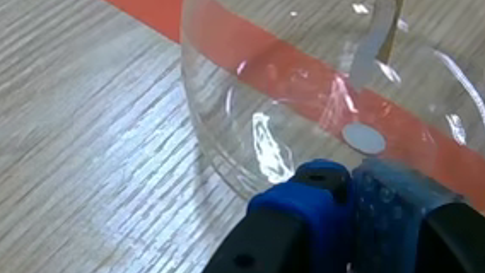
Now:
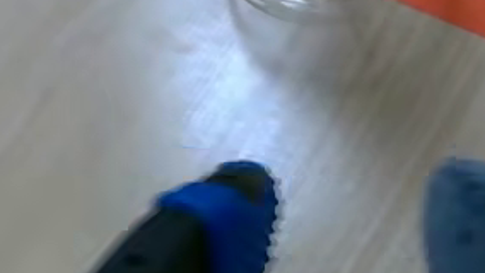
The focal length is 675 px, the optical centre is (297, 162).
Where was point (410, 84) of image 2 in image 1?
out of view
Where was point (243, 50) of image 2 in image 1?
hidden
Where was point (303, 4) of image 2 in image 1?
hidden
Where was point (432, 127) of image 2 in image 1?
out of view
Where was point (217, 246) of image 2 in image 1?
on the gripper
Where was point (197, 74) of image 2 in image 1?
out of view
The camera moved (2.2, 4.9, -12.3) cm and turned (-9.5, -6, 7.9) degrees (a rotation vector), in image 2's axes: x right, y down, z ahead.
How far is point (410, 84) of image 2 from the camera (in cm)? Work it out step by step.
Same point in image 1: out of view, so can't triangulate
Depth ≈ 27.2 cm
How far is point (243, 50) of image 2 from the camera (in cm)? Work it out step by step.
Same point in image 1: hidden, so can't triangulate
Depth ≈ 28.5 cm
